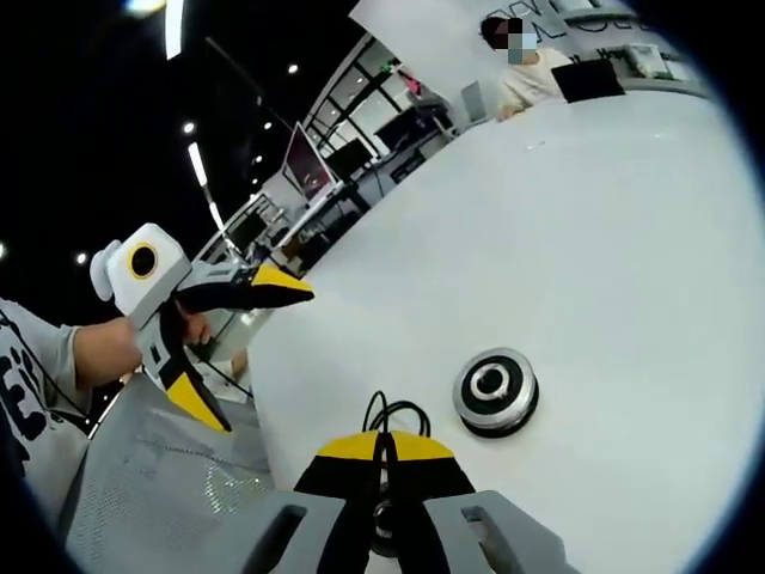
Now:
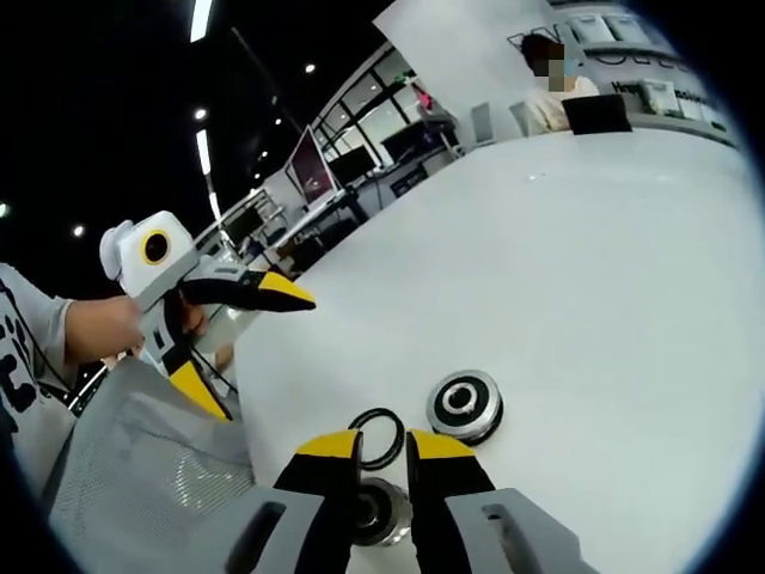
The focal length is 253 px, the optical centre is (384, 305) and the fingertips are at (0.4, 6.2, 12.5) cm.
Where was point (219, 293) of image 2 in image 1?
[215, 298]
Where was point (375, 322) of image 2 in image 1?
[387, 308]
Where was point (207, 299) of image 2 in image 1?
[205, 306]
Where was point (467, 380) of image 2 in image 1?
[496, 361]
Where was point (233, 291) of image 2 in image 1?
[228, 292]
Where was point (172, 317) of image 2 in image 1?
[169, 330]
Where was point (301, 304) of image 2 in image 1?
[298, 295]
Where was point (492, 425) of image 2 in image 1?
[529, 409]
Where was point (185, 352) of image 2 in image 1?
[183, 363]
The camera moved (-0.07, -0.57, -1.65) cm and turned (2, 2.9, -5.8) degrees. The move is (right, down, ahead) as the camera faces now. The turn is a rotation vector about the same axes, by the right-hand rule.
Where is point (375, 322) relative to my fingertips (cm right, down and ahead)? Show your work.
Same point in image 1: (387, 308)
Lens distortion: small
Corrected for the turn = (387, 308) rotated by (-2, -2.9, 5.8) degrees = (373, 316)
Disparity in y = 316 − 322 = -6 px, too small to triangulate
Depth ≈ 27.2 cm
Right of the camera = (x − centre x) × depth / focal length = (375 − 384) × 27.2 / 253 = -1.0 cm
Down from the camera = (y − centre y) × depth / focal length = (322 − 305) × 27.2 / 253 = 1.8 cm
From the fingertips = (right, down, depth) − fingertips = (-1.0, 1.8, 27.2) − (0.4, 6.2, 12.5) = (-1.4, -4.4, 14.7) cm
Would closing now pinch that exact spot? no
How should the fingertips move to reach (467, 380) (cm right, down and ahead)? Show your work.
Same point in image 1: (496, 361)
Lens distortion: small
Corrected for the turn = (496, 361) rotated by (-2, -2.9, 5.8) degrees = (475, 379)
Disparity in x = 475 − 467 = 8 px, too small to triangulate
Depth ≈ 13.5 cm
Right of the camera ≈ 4.8 cm
Down from the camera ≈ 4.3 cm
From the fingertips = (right, down, depth) − fingertips = (4.8, 4.3, 13.5) − (0.4, 6.2, 12.5) = (4.4, -1.9, 1.0) cm
Would closing now pinch that exact spot? no
